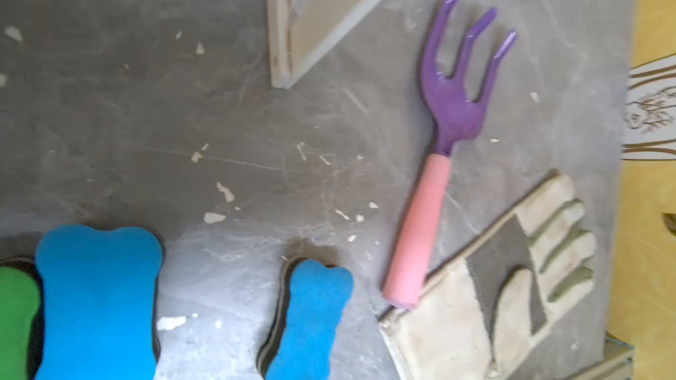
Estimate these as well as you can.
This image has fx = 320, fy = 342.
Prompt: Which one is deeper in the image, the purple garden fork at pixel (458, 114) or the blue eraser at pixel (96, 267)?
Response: the purple garden fork

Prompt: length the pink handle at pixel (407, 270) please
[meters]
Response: 0.104 m

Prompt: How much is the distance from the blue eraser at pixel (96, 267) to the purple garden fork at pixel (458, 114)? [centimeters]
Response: 22.9 cm

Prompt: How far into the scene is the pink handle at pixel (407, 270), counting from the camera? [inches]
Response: 8.5 in

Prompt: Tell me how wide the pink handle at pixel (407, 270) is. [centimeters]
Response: 2.5 cm

